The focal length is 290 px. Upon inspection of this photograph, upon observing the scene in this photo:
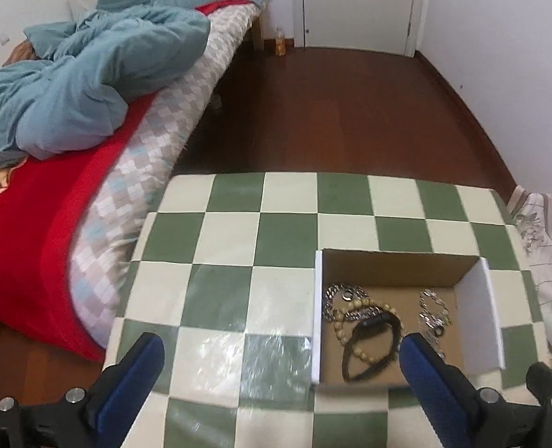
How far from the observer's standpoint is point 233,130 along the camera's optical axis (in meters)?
1.25

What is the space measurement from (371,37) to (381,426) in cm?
233.2

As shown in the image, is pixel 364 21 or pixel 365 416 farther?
pixel 364 21

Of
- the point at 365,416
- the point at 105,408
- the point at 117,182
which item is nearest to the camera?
the point at 105,408

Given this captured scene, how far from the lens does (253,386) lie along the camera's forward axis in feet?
0.82

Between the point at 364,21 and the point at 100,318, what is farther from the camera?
the point at 364,21

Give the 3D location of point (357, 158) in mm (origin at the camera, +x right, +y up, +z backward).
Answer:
(323, 267, -1094)

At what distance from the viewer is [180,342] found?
0.921 feet

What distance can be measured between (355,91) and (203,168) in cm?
94.3

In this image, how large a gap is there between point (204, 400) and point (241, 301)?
0.12 meters

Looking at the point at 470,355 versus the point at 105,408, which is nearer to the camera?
the point at 105,408

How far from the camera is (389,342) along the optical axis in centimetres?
26.6

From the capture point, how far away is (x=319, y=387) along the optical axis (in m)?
0.24

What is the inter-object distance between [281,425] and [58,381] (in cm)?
84.9

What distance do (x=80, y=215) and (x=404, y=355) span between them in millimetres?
431

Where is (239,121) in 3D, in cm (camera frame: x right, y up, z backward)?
(-17.0, 48.4, -128.6)

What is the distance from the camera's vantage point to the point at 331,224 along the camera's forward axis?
362mm

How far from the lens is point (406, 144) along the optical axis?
1.15 metres

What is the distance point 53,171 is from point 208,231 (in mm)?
344

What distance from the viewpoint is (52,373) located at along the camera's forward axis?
620 millimetres

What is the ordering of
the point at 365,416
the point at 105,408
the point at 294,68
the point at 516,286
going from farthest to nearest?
the point at 294,68 → the point at 516,286 → the point at 365,416 → the point at 105,408

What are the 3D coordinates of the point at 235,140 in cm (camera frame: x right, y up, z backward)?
(-17.7, 36.5, -120.2)

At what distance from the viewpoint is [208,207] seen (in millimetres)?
392
